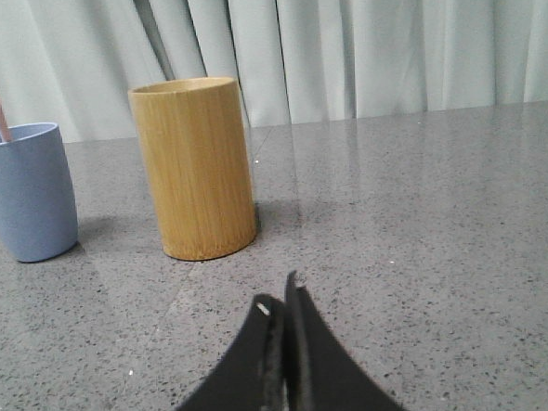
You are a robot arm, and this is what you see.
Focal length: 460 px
- Can you tell if the point at (297, 16) is more than 90 cm away from the camera? (yes/no)
- no
- Of the two, the point at (531, 245) and the point at (73, 131), which is closest to the camera?
- Closer: the point at (531, 245)
- What distance is the point at (64, 72) from the camera at?
- The camera is 77.6 cm from the point at (64, 72).
- Find the distance between the point at (58, 22) and the camera.
- It's about 74.0 cm away.
- In this picture, how far from the camera is the point at (107, 327)?
- It's 29.2 cm away.
